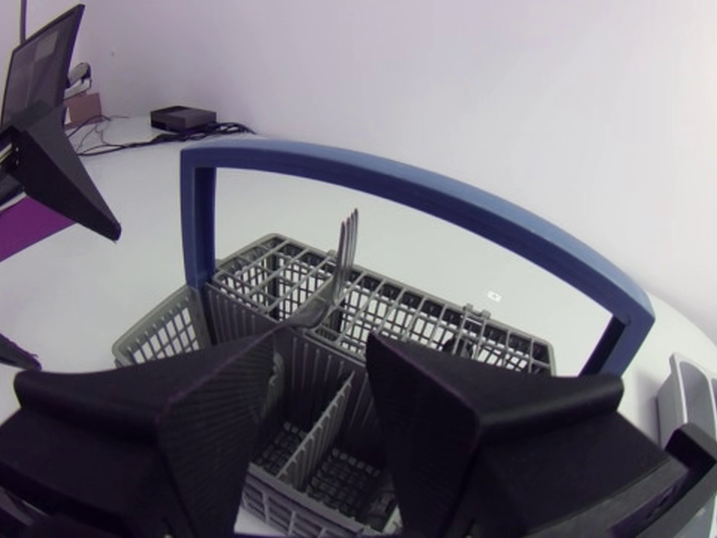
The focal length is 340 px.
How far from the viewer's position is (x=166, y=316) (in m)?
0.174

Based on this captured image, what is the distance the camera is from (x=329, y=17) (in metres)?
0.609

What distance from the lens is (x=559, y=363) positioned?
13.30 inches

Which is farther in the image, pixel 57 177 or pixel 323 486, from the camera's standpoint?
pixel 323 486

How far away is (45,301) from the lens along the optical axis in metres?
0.280

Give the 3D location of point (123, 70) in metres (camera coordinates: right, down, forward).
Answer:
(-1.121, -0.961, 1.143)

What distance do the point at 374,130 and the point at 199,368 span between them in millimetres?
716

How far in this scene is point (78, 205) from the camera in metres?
0.122

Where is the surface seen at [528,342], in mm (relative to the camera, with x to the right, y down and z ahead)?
(108, 48, 194)

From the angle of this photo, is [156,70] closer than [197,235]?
No

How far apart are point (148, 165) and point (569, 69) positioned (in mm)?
891

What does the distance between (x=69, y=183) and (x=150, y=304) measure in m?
0.244

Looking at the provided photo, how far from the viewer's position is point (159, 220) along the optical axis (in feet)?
1.505

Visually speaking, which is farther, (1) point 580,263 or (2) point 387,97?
(2) point 387,97

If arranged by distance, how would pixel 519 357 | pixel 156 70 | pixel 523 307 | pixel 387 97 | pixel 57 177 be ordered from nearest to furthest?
pixel 57 177 < pixel 519 357 < pixel 523 307 < pixel 387 97 < pixel 156 70

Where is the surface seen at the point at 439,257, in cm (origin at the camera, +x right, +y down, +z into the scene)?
(11.8, -1.5, 48.1)

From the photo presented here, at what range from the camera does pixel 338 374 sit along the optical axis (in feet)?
0.576

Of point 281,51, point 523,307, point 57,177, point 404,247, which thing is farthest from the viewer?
point 281,51

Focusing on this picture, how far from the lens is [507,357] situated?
19.8 cm

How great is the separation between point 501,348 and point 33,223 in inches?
27.70

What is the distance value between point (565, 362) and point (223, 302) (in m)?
0.371

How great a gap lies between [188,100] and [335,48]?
65.1 cm

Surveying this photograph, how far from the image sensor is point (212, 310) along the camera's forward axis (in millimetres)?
199
